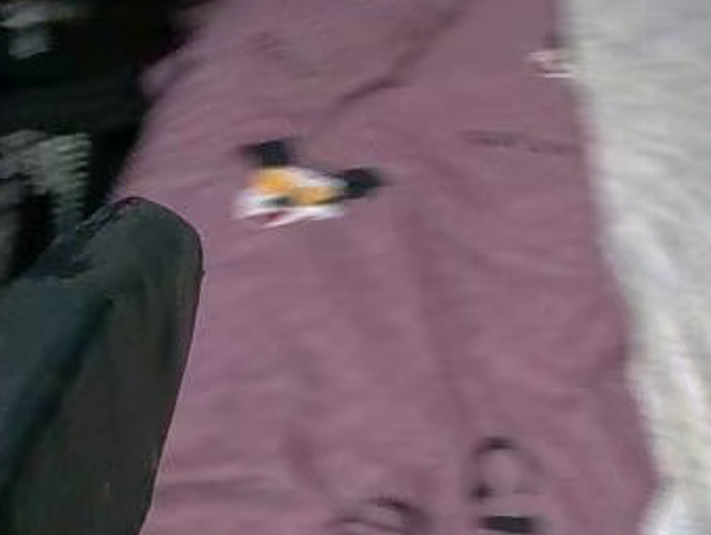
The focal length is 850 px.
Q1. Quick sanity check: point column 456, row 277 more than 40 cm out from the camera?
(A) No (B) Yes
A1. (B)

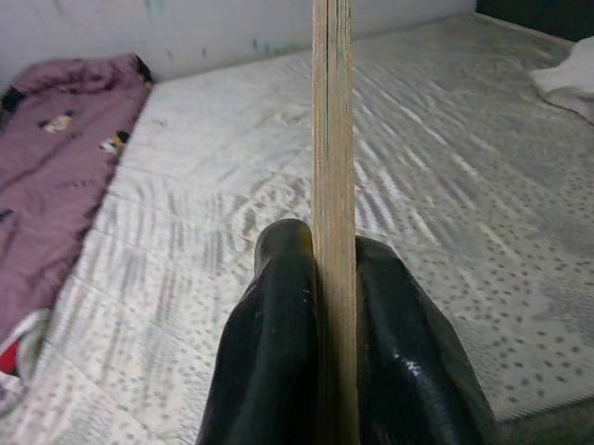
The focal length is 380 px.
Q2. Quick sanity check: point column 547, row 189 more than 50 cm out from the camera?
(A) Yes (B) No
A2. (A)

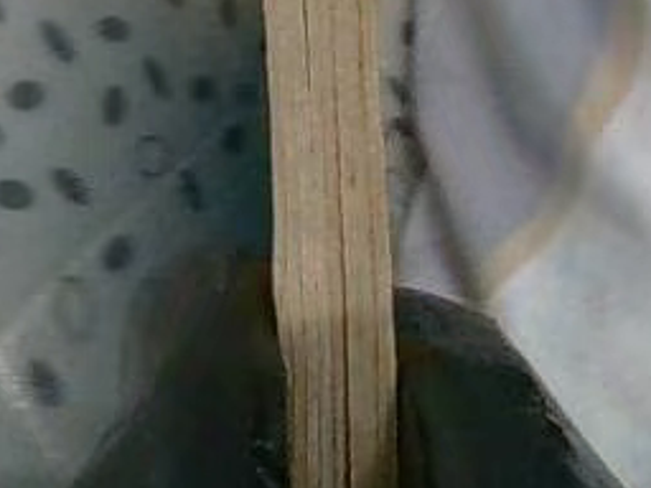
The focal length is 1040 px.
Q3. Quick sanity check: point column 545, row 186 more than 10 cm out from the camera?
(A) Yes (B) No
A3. (A)

